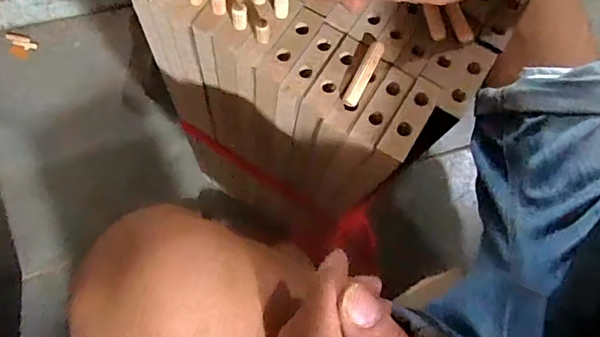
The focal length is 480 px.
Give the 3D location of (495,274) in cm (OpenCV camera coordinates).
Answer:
(18.6, 9.9, 48.8)

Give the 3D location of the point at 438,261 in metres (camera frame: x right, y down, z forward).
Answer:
(0.199, 0.131, 0.732)

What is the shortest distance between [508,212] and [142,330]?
40.8cm

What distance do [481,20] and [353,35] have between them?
7.7 cm

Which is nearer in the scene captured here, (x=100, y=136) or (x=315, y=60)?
(x=315, y=60)

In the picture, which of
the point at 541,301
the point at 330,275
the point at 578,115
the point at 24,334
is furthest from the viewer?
the point at 24,334

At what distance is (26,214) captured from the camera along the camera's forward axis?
68.3 cm

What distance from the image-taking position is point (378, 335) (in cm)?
20.6

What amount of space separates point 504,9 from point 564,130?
0.884 ft

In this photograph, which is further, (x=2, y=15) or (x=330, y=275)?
(x=2, y=15)

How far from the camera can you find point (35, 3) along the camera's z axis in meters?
0.71

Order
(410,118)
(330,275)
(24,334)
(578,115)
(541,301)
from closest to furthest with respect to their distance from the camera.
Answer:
(330,275) → (410,118) → (541,301) → (578,115) → (24,334)

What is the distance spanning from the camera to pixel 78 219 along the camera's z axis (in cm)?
69.9

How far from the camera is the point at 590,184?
0.49m

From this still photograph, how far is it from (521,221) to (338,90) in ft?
1.05

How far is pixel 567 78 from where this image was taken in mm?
508

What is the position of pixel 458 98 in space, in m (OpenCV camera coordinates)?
(0.086, -0.039, 0.270)

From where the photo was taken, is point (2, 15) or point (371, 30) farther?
point (2, 15)

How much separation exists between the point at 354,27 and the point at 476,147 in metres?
0.35

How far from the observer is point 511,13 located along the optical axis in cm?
28.8

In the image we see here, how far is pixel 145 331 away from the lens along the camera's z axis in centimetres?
21.4

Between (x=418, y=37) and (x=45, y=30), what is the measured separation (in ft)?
2.31

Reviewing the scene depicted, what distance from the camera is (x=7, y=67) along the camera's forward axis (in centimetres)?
73.4
